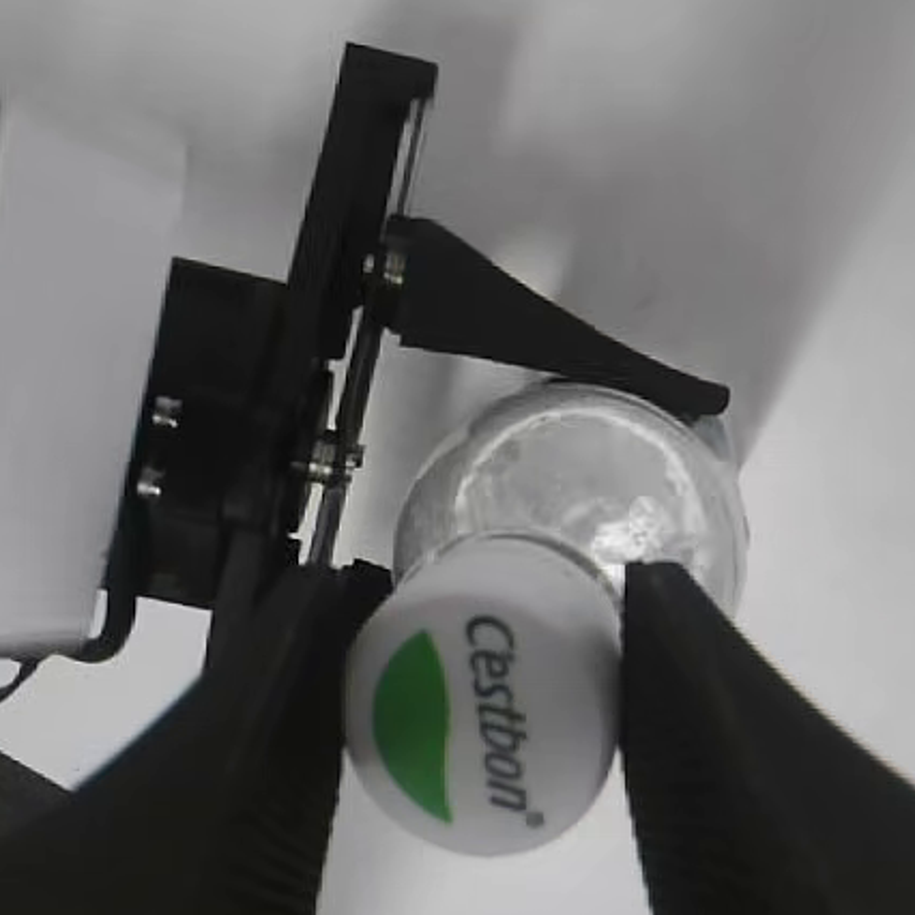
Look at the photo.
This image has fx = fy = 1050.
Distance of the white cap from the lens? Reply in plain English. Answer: The depth is 0.112 m.
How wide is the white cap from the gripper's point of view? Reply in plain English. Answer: Around 0.029 m, I'd say.
